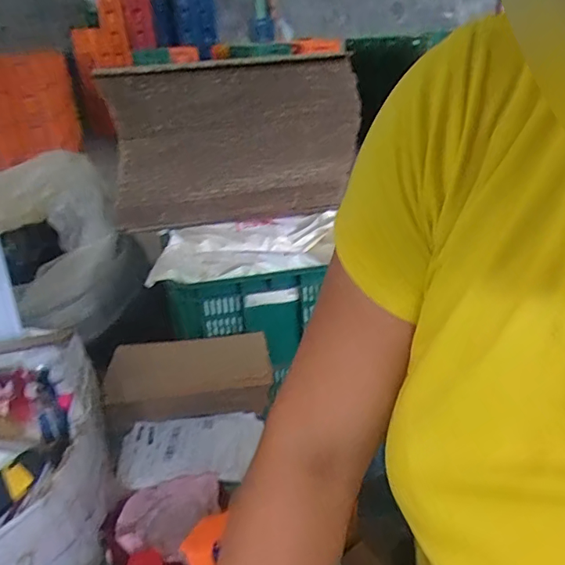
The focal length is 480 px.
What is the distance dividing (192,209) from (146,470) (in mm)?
538

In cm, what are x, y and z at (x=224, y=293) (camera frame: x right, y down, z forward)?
(-10.0, 1.8, 83.3)

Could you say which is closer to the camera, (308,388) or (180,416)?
(308,388)

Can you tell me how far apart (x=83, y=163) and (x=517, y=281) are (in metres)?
1.22

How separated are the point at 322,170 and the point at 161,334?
513 mm

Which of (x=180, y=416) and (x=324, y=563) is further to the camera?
(x=180, y=416)

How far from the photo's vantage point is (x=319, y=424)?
0.986 feet

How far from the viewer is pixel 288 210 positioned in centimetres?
108.2

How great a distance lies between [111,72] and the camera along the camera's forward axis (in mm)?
860

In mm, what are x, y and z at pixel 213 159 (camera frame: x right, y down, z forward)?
(-143, -254, 989)

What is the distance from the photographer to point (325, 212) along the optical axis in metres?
1.06

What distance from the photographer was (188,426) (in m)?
0.74

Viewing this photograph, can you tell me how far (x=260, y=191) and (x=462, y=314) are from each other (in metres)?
0.89

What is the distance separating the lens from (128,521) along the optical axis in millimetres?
624

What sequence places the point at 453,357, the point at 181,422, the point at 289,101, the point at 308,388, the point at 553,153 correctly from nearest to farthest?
the point at 553,153
the point at 453,357
the point at 308,388
the point at 181,422
the point at 289,101

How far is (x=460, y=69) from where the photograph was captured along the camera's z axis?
20.2 cm

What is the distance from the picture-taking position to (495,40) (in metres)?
0.20

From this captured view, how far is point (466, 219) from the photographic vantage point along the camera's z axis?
19.9 centimetres

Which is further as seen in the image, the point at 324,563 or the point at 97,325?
the point at 97,325

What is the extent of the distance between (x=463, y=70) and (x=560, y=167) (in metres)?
0.06

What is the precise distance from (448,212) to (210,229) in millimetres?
837

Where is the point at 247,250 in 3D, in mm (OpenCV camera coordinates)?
(-67, -61, 923)

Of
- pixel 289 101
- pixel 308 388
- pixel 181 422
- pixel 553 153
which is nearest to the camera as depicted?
pixel 553 153
